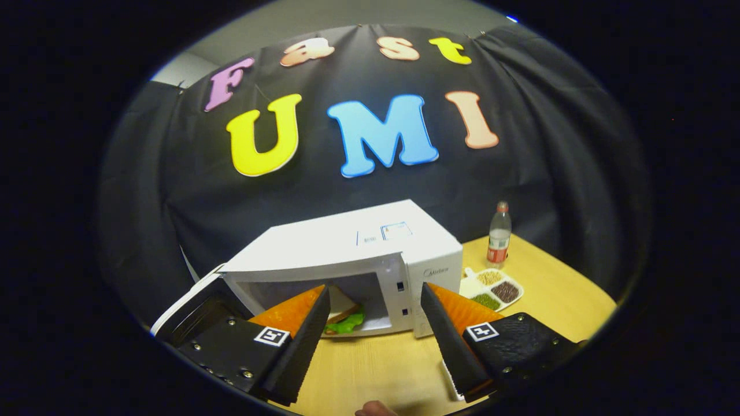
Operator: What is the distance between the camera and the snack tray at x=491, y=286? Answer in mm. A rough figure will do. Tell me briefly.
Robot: Depth: 377 millimetres.
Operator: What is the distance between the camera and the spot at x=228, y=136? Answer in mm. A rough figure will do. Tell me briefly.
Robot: Depth: 500 millimetres.
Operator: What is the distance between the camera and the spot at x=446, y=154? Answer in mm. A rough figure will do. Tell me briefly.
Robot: Depth: 609 millimetres.
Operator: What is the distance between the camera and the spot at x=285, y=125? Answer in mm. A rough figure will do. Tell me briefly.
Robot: Depth: 533 millimetres.
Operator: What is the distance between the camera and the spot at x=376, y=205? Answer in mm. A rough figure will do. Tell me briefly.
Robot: Depth: 635 millimetres.
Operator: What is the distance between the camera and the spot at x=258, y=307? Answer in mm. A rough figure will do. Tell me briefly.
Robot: Depth: 286 millimetres.
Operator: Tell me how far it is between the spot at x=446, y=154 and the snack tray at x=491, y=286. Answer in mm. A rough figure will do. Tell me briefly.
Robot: About 518 millimetres.
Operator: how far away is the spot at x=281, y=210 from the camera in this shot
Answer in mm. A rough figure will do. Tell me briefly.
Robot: 596 millimetres, roughly.
